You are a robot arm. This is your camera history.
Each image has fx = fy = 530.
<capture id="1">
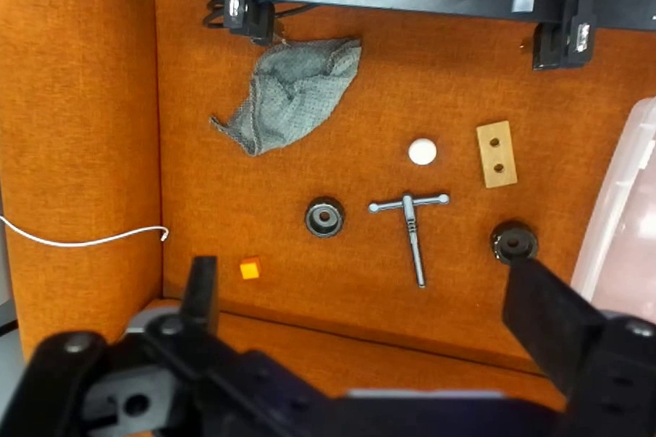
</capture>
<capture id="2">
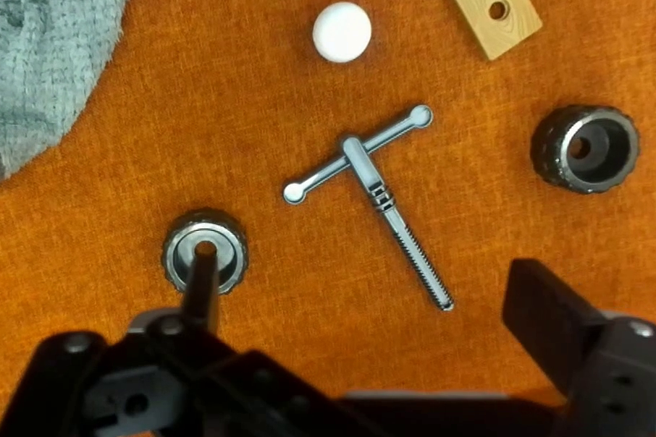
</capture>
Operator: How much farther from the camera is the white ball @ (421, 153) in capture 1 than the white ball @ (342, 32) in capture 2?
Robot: 41.1 cm
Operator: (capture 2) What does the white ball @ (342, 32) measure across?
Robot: 3.7 cm
